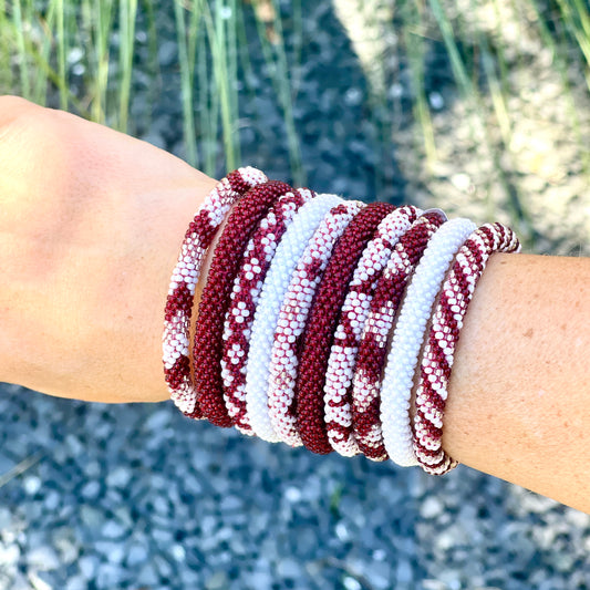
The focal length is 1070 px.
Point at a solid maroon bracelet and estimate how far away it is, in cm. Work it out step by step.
Location: (329, 322)
Edges: (304, 444), (371, 203)
Size in pixels = √((371 − 304)² + (444 − 203)²) = 250 px
Physical size ≈ 6.9 cm
Distance = focal length × physical size / size in pixels = 1070 × 6.9 / 250 = 29.5 cm
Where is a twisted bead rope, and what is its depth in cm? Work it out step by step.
Location: (354, 328)
Edges: (332, 447), (394, 210)
Size in pixels = √((394 − 332)² + (447 − 210)²) = 245 px
Physical size ≈ 6.6 cm
Distance = focal length × physical size / size in pixels = 1070 × 6.6 / 245 = 28.8 cm
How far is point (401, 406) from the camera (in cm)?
28.4
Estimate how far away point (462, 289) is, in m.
0.281
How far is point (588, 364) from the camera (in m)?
0.271
